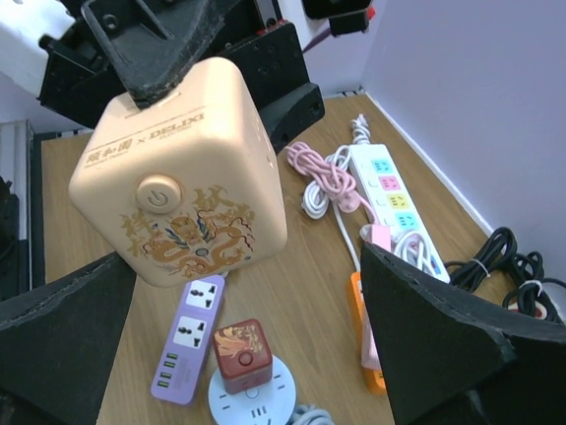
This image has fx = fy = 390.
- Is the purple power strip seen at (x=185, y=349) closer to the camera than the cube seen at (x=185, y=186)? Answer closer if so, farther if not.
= farther
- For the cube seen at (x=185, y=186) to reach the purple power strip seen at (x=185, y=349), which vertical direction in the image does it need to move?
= down
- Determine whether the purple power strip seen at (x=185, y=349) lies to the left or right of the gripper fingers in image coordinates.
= left
